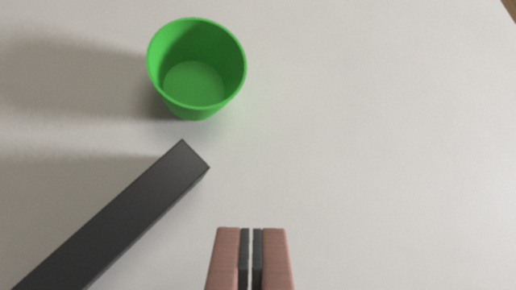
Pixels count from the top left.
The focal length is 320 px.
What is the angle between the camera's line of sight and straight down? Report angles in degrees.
19
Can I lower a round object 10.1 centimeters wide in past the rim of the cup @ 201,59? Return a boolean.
false
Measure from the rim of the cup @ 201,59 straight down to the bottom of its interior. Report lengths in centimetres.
3.7
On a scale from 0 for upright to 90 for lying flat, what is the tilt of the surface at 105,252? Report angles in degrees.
90
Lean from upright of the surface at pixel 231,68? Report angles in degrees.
9
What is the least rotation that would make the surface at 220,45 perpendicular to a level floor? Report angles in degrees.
8
